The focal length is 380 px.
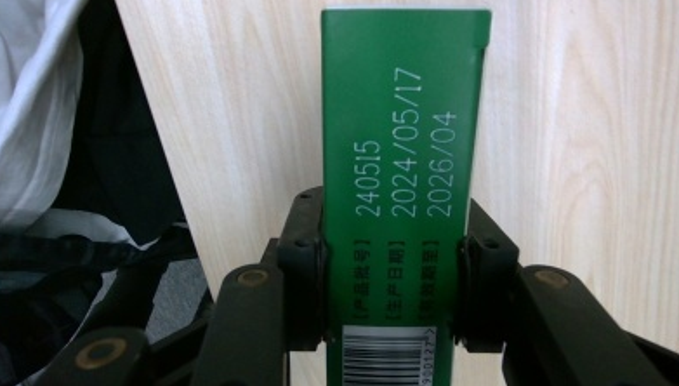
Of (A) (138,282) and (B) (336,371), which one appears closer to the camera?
(B) (336,371)

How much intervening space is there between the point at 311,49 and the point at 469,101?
156 mm

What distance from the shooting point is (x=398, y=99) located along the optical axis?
69 mm

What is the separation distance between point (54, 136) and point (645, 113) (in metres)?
0.369

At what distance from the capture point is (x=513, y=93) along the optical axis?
0.712 ft

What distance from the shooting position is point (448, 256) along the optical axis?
0.078m

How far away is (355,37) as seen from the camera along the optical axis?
6.6 centimetres

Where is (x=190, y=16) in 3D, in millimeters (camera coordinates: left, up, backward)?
(79, 93, -200)

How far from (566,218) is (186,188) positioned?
0.242 metres

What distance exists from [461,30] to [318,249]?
0.161 feet

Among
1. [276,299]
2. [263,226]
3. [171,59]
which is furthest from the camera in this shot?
[263,226]

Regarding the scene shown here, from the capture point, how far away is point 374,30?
6.5 centimetres

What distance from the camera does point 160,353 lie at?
0.064 meters

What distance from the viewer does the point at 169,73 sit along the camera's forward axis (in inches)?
8.17

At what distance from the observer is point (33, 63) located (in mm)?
212

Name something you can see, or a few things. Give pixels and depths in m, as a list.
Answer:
- green box [402,160]: 0.072 m

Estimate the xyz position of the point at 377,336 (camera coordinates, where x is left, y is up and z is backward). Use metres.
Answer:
(-0.008, -0.031, -0.082)

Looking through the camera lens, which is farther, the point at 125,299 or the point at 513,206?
the point at 125,299
